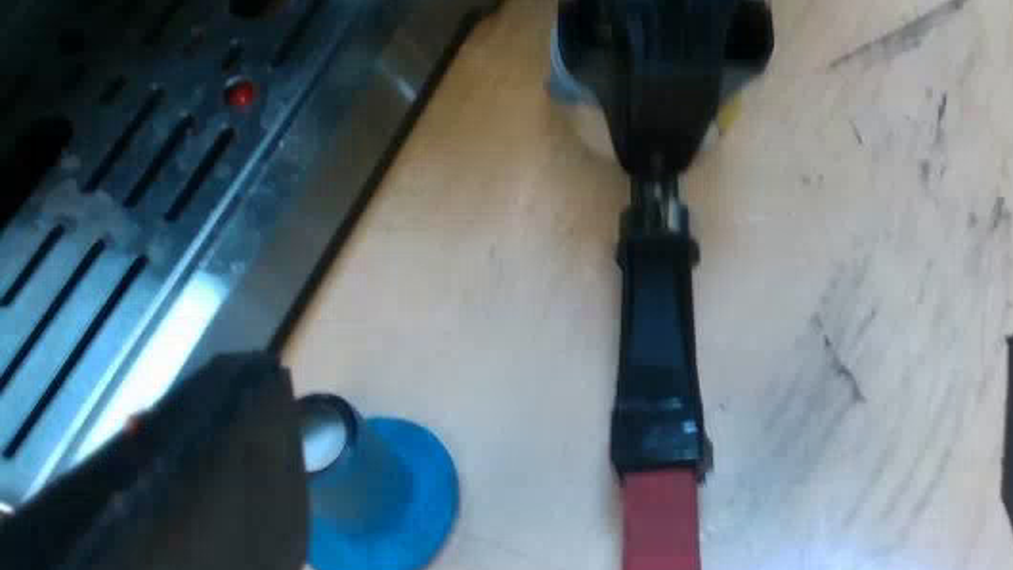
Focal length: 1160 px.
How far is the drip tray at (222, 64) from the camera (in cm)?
40.3
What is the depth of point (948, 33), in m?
0.427
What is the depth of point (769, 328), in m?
0.375
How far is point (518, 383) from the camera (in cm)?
37.3
